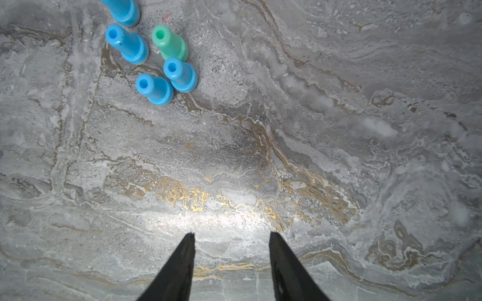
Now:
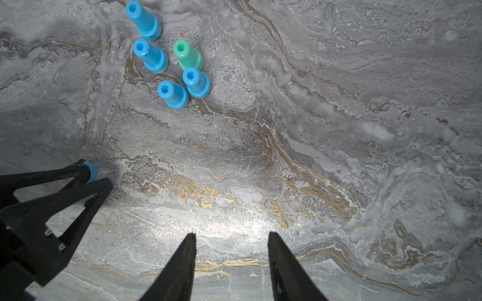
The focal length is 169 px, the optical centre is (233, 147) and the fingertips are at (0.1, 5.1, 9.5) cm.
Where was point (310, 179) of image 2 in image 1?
[307, 179]
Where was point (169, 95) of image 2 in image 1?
[149, 90]
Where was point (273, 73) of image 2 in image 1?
[267, 64]
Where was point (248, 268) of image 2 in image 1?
[241, 272]
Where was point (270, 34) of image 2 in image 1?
[264, 18]
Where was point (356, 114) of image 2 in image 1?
[358, 108]
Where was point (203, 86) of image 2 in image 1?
[188, 79]
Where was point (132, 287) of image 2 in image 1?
[121, 293]
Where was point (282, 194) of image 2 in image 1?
[277, 196]
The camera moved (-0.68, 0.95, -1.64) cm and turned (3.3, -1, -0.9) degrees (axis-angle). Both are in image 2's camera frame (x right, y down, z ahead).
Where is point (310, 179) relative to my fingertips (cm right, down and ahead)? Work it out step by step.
Same point in image 1: (307, 179)
Lens distortion: small
Without the rotation = (307, 179) rotated by (-3.3, 1, 0.9) degrees = (311, 191)
Disparity in y = 191 - 179 = 12 px
Pixels from centre = 191 - 147 = 44 px
Depth = (focal length * move down - pixels from centre * move ahead) / disparity = (169 * 0.95 - 44 * (-1.64)) / 12 = (160.55 - (-72.16)) / 12 = 232.71 / 12 = 19.4 cm
Right of the camera ~ 8.9 cm
Down from the camera ~ 3.4 cm
From the fingertips = (right, down, depth) - fingertips = (8.9, 3.4, 19.4) - (0.1, 5.1, 9.5) = (8.8, -1.7, 9.9) cm
Is that point where the fingertips would close? no
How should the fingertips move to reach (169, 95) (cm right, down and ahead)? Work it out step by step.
Same point in image 1: (149, 90)
Lens distortion: small
Without the rotation = (149, 90) rotated by (-3.3, 1, 0.9) degrees = (155, 100)
Disparity in x = 155 - 169 = -14 px
Pixels from centre = 155 - 233 = -78 px
Depth = (focal length * move right - pixels from centre * move ahead) / disparity = (169 * (-0.68) - (-78) * (-1.64)) / (-14) = (-114.92 - 127.92) / (-14) = -242.84 / (-14) = 17.3 cm
Right of the camera ~ -6.6 cm
Down from the camera ~ -5.0 cm
From the fingertips = (right, down, depth) - fingertips = (-6.6, -5.0, 17.3) - (0.1, 5.1, 9.5) = (-6.7, -10.1, 7.8) cm
Is that point where the fingertips would close? no
